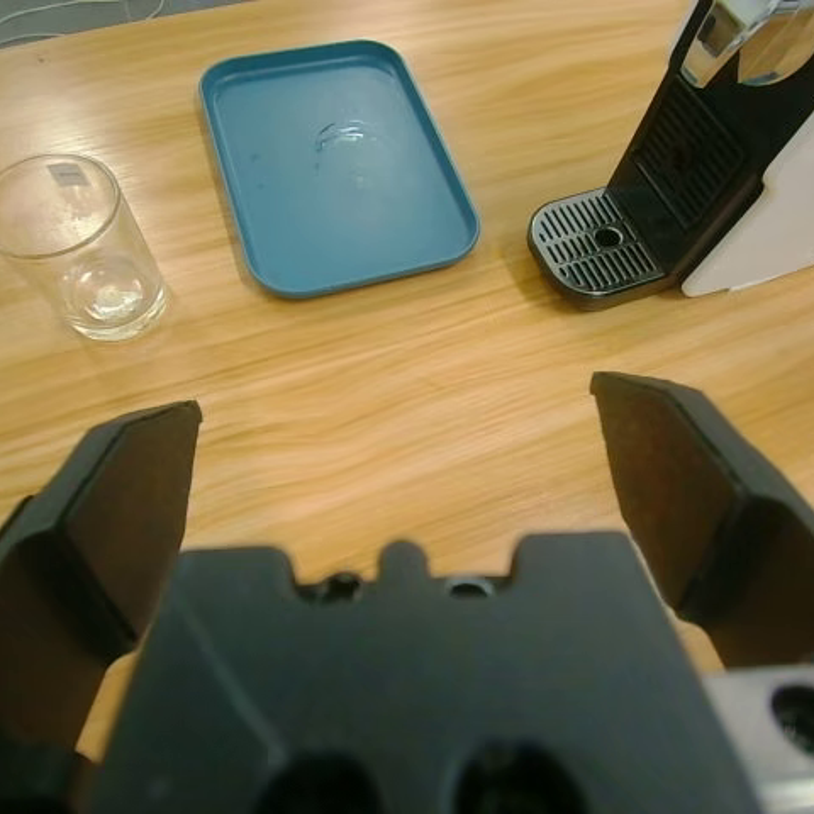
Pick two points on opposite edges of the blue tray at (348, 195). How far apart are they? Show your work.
Real size ~ 17.0 cm
Edges: (229, 192), (438, 135)
Size in pixels = sqrt((438 - 229)**2 + (192 - 135)**2) = 217 px
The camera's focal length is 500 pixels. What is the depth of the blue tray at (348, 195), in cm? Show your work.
Distance = focal length * real size / size in pixels = 500 * 17.0 / 217 = 39.2 cm
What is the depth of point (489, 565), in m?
0.290
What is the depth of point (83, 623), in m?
0.080
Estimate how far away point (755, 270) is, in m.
0.352
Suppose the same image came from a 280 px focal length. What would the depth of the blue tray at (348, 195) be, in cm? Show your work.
Distance = focal length * real size / size in pixels = 280 * 17.0 / 217 = 21.9 cm
